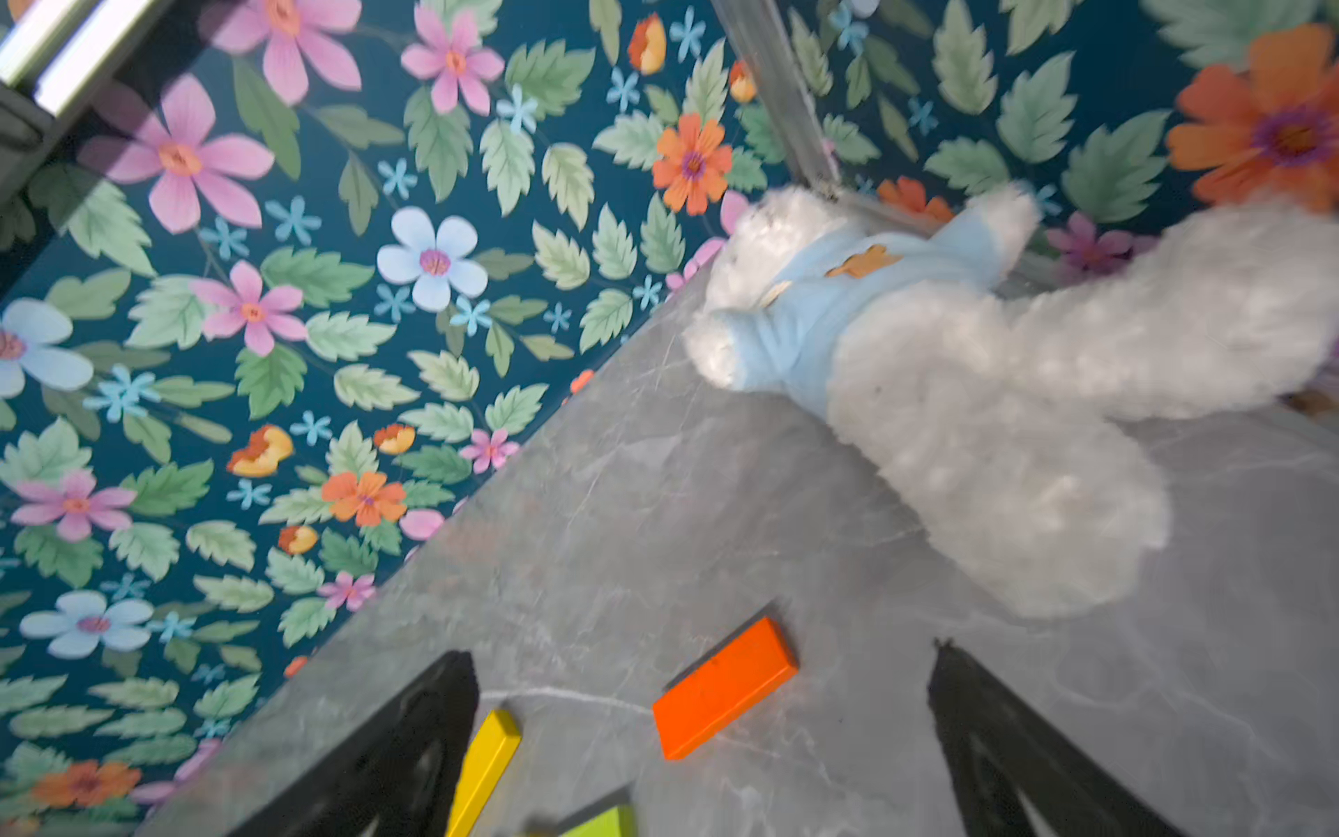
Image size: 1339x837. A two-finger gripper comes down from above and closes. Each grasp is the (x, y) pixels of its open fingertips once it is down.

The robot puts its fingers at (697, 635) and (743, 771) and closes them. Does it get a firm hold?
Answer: Yes

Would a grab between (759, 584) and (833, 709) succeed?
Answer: No

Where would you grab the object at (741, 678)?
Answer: [[709, 647], [746, 739]]

